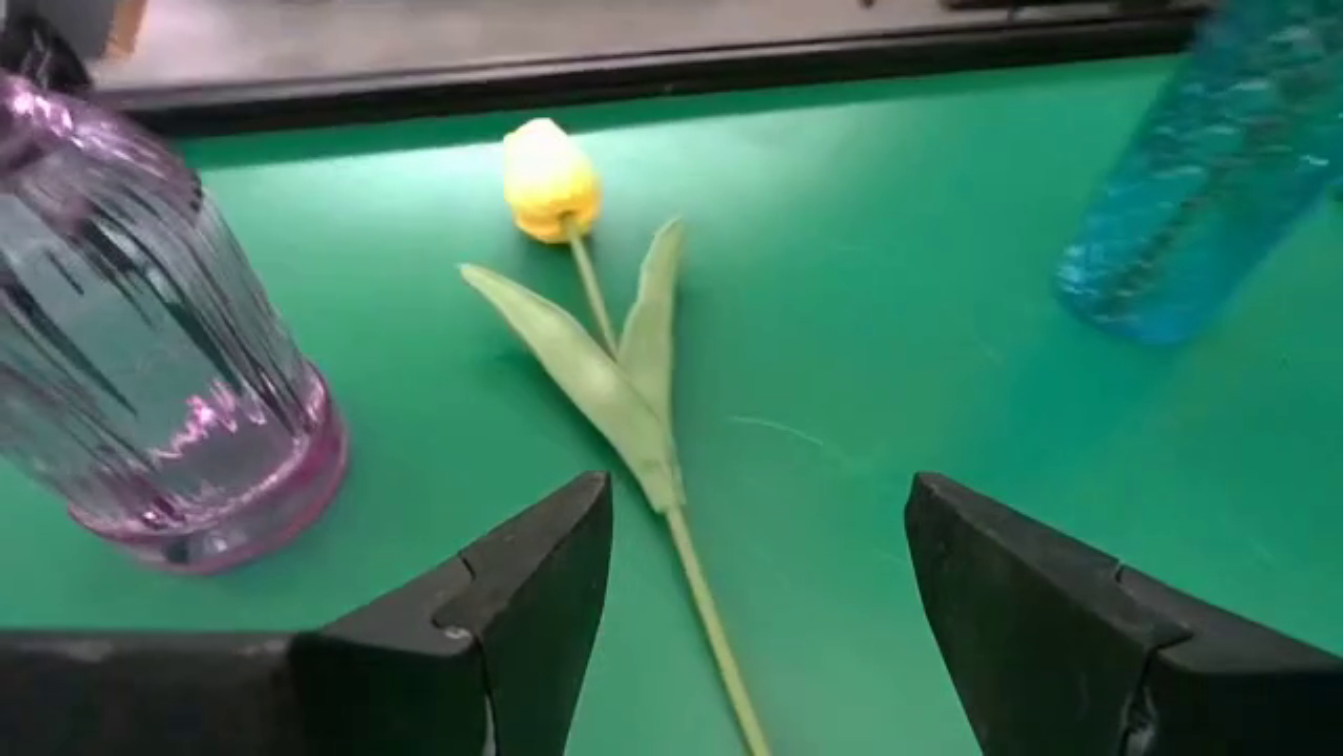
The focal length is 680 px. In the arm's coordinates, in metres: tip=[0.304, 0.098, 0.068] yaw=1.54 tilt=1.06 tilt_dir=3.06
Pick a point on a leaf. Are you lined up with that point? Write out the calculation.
Leaf: pixel (584, 370)
Where the gripper would land if lowered straight down: (691, 661)
Error right in the image ≈ -0.032 m
Error up in the image ≈ 0.078 m
Image right, in the arm's axes = (cos(yaw), sin(yaw)) = (cos(1.54), sin(1.54)) = (0.031, 1.000)
Image up, in the arm's axes = (-sin(yaw), cos(yaw)) = (-1.000, 0.031)
Move = error right × image right + error up × image up = -0.032 × (0.031, 1.000) + 0.078 × (-1.000, 0.031) = (-0.079, -0.030) m
Target = tip + move = (0.304, 0.098) + (-0.079, -0.030) = (0.225, 0.068) m
Distance to move = √((-0.079)² + (-0.030)²) = 0.085 m
Lined up (within 0.02 m)? 0.085 ≥ 0.02, so no
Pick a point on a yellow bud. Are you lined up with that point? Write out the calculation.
Yellow bud: pixel (552, 187)
Where the gripper would land if lowered straight down: (691, 661)
Error right in the image ≈ -0.051 m
Error up in the image ≈ 0.152 m
Image right, in the arm's axes = (cos(yaw), sin(yaw)) = (cos(1.54), sin(1.54)) = (0.031, 1.000)
Image up, in the arm's axes = (-sin(yaw), cos(yaw)) = (-1.000, 0.031)
Move = error right × image right + error up × image up = -0.051 × (0.031, 1.000) + 0.152 × (-1.000, 0.031) = (-0.154, -0.046) m
Target = tip + move = (0.304, 0.098) + (-0.154, -0.046) = (0.150, 0.052) m
Distance to move = √((-0.154)² + (-0.046)²) = 0.161 m
Lined up (within 0.02 m)? 0.161 ≥ 0.02, so no
